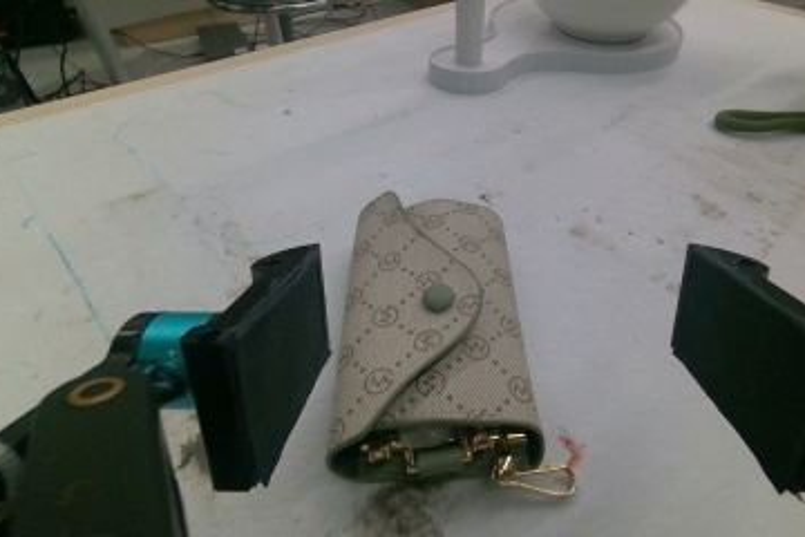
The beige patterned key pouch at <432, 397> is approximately 6 centimeters in width.
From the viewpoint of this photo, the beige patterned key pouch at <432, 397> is 14 centimeters away.
